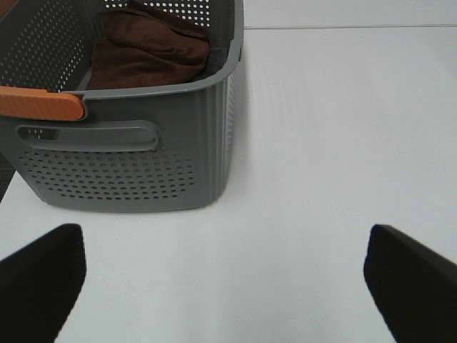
[INFO] tip-to-folded dark brown towel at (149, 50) offset: left by 10.1 centimeters; up by 3.5 centimeters; forward by 40.5 centimeters
